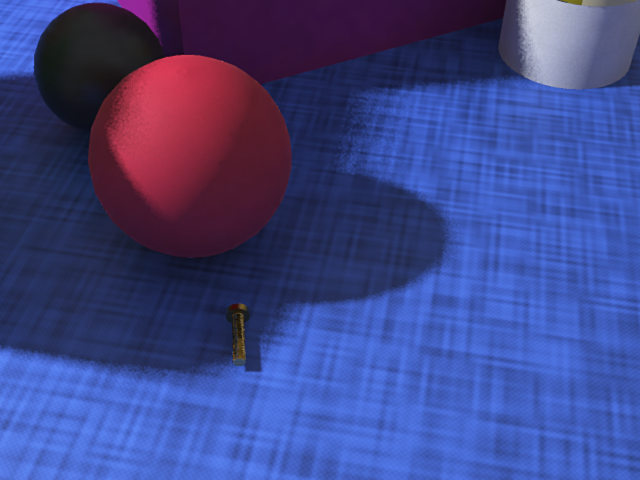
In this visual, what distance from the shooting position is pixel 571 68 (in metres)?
0.376

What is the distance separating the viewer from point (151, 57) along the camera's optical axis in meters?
0.332

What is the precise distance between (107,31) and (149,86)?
0.225ft

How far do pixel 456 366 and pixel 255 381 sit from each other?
0.062 metres

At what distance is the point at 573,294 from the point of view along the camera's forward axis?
11.60 inches

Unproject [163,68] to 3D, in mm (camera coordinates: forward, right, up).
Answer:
(271, -49, 53)

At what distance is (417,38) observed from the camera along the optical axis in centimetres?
40.9

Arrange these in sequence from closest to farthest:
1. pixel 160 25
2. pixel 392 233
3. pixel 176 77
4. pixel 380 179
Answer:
pixel 176 77, pixel 392 233, pixel 380 179, pixel 160 25

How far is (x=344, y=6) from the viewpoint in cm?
37.8

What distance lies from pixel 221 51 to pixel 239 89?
0.098 m

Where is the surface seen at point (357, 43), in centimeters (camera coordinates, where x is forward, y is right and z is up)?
(39.4, 1.7, 8.9)

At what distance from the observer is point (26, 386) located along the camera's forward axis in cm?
26.4

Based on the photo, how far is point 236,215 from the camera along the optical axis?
27.1 cm

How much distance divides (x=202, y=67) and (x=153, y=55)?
6.9 centimetres

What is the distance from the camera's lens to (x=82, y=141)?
0.352m

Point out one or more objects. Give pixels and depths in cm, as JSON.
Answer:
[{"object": "ball", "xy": [189, 156], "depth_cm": 25.9}]

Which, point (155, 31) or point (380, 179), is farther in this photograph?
point (155, 31)

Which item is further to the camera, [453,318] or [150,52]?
[150,52]
